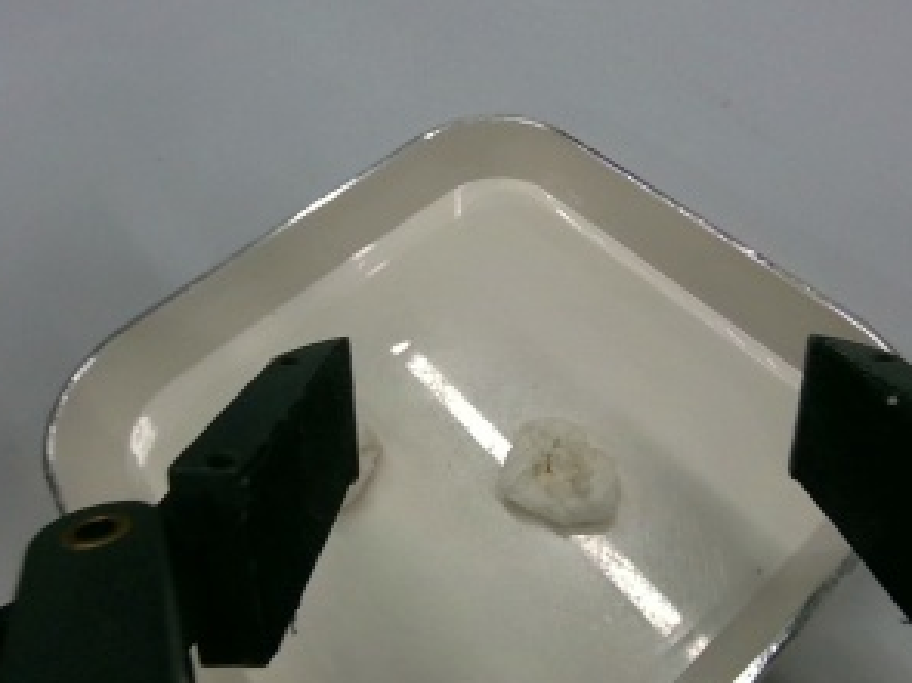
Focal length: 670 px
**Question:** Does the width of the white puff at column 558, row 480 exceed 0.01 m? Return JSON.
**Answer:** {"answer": true}

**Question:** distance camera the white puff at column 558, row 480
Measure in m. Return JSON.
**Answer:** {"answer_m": 0.138}

